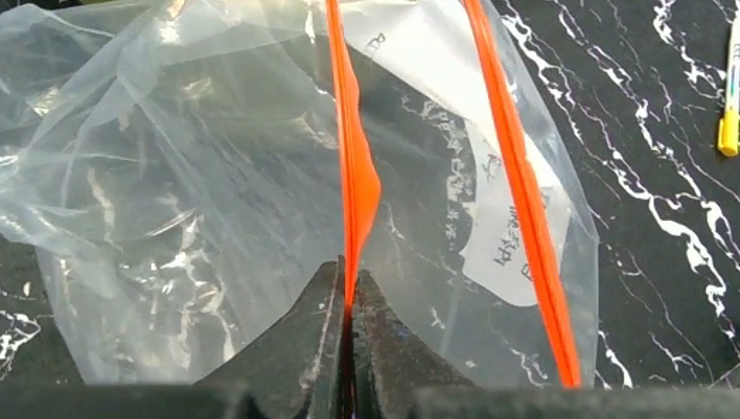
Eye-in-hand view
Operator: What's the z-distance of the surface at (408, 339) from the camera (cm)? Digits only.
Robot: 9.8
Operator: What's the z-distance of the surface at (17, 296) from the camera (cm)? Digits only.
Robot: 33.4
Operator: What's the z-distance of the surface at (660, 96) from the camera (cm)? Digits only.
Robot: 53.2
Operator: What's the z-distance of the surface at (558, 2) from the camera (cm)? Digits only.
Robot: 54.5
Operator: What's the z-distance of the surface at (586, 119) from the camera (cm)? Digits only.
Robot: 49.8
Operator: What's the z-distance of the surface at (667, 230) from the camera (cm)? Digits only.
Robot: 47.7
